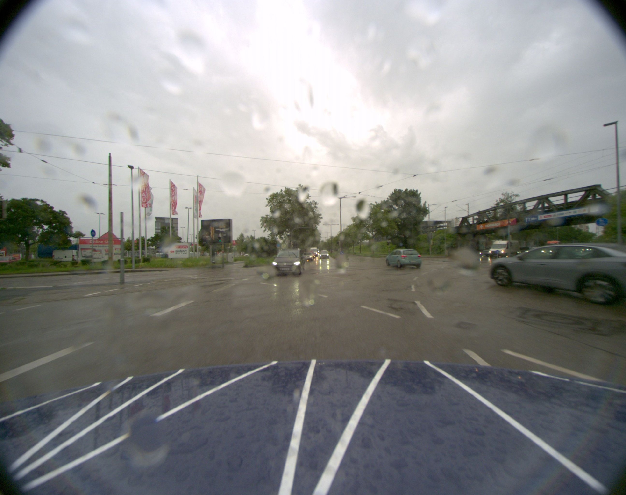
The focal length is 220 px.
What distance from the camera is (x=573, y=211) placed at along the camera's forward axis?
26.9 m

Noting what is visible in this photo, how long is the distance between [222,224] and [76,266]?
1337 centimetres

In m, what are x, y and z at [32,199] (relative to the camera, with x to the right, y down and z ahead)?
(-35.75, -6.36, 27.93)

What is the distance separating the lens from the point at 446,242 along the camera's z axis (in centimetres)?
4611

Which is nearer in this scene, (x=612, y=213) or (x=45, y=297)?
(x=45, y=297)

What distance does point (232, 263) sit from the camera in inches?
1089

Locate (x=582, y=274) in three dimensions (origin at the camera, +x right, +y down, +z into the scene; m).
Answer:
(7.28, 0.67, 5.97)

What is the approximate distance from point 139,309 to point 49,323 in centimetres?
168

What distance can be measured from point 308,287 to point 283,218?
98.2 feet

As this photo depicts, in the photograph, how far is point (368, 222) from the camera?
51.8 m

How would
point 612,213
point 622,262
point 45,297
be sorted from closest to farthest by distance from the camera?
point 622,262 < point 45,297 < point 612,213

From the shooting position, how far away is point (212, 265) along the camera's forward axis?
2471cm

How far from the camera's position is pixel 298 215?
41128 millimetres

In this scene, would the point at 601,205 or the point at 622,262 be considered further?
the point at 601,205

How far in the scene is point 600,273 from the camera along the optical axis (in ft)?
18.3

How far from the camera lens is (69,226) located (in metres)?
29.0

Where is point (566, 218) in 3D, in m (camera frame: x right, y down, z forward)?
(31.90, -3.96, 27.78)

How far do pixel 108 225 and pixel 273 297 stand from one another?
2069 centimetres

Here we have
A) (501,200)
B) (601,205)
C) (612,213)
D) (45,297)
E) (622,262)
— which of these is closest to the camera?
(622,262)

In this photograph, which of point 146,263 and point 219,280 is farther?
point 146,263

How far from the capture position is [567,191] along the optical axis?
28.0 m

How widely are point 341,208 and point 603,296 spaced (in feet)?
104

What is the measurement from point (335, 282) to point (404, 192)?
52.5m
